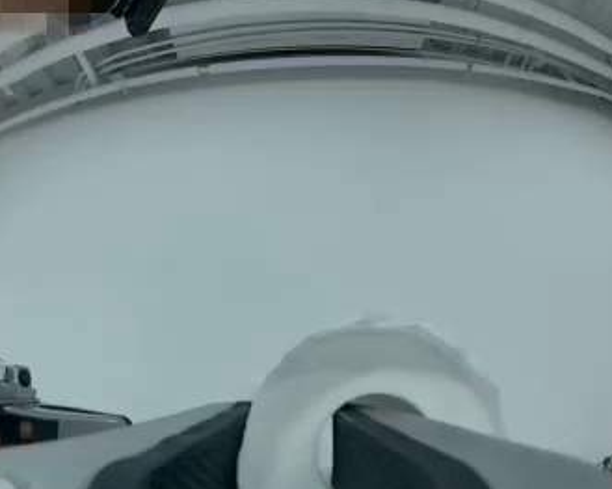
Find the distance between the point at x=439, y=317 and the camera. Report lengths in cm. 81.7 centimeters
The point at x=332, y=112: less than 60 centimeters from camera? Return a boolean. false
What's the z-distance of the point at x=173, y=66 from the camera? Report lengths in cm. 121.1 centimeters
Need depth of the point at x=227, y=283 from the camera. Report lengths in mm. 807 millimeters
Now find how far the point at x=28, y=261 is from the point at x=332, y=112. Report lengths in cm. 139.1 centimeters
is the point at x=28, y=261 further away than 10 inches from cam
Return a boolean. true
